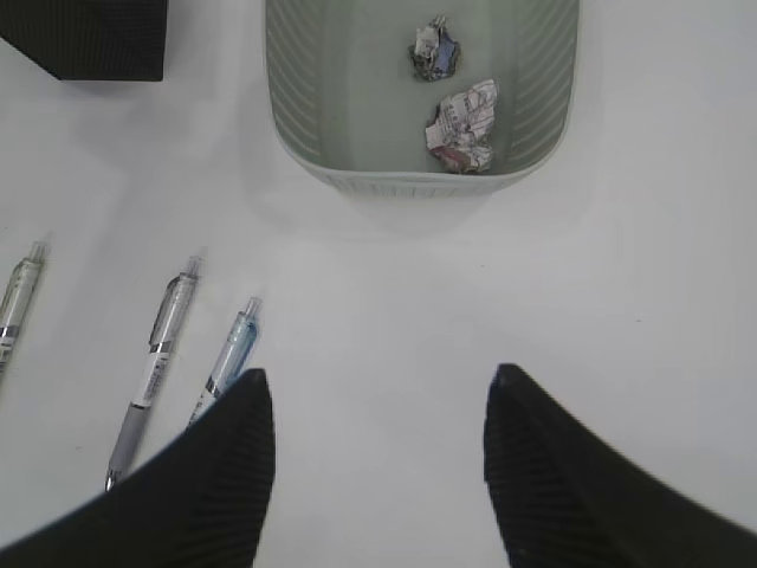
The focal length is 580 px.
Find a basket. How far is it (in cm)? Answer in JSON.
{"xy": [350, 107], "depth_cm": 38.3}
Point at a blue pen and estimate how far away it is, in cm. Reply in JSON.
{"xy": [243, 336], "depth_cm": 35.9}
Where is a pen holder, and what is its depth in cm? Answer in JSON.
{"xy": [96, 40], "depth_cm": 33.7}
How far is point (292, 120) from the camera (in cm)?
32.0
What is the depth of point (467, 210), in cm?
37.4
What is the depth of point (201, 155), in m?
0.383
